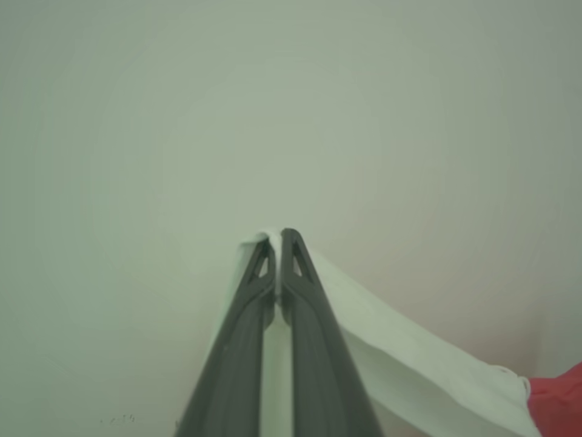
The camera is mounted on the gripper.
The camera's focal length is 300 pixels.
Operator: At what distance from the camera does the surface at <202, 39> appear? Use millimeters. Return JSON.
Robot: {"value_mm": 289}
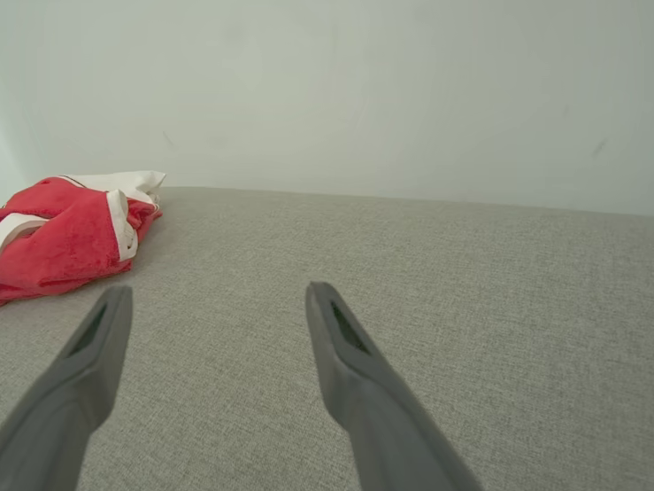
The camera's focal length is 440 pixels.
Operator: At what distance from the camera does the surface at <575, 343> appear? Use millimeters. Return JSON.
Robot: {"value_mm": 222}
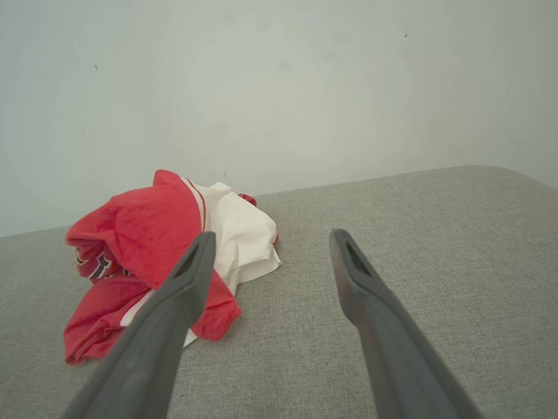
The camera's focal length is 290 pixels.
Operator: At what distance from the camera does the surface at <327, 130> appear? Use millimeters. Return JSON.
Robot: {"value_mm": 590}
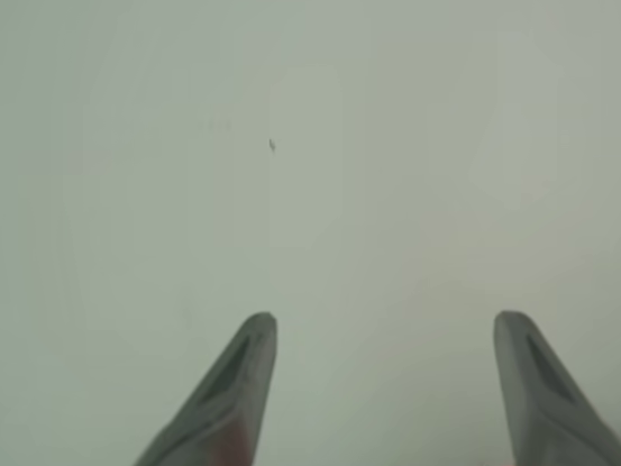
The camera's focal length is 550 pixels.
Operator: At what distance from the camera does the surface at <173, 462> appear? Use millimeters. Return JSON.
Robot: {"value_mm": 74}
